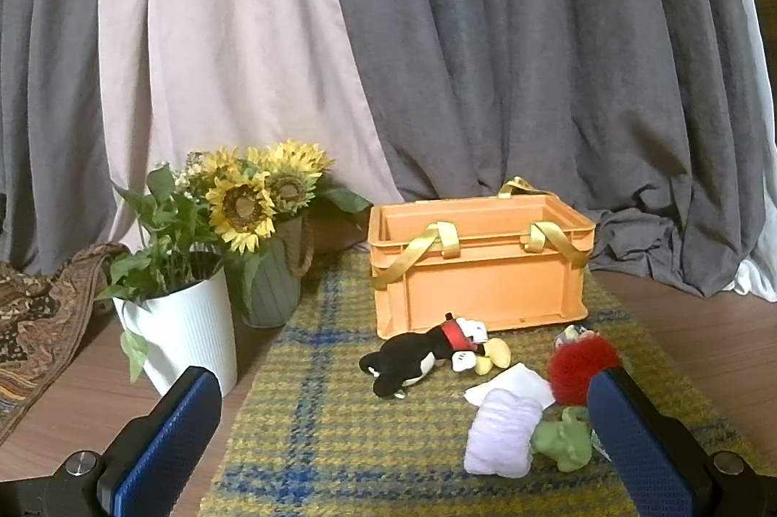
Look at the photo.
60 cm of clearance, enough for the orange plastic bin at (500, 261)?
Yes.
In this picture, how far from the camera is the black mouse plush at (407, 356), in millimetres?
466 mm.
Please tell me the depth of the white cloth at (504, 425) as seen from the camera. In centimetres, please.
34.6 cm.
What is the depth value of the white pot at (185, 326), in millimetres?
419 mm.
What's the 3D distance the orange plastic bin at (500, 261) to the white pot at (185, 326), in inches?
14.8 in.
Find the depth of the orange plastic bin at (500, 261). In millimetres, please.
547 mm.
